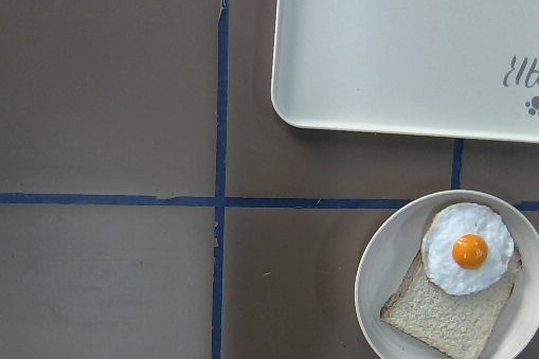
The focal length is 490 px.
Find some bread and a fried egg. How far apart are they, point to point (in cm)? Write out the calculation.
Bread: at (456, 324), depth ≈ 49.9 cm
Fried egg: at (468, 245), depth ≈ 47.5 cm
Offset across the image ≈ 8.2 cm
Depth offset = 49.9 - 47.5 = 2.4 cm
Straight-line distance = √(offset across the image² + depth offset²) = √(8.2² + 2.4²) = 8.5 cm
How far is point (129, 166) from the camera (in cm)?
48.7
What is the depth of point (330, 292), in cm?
51.0
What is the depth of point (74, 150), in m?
0.48
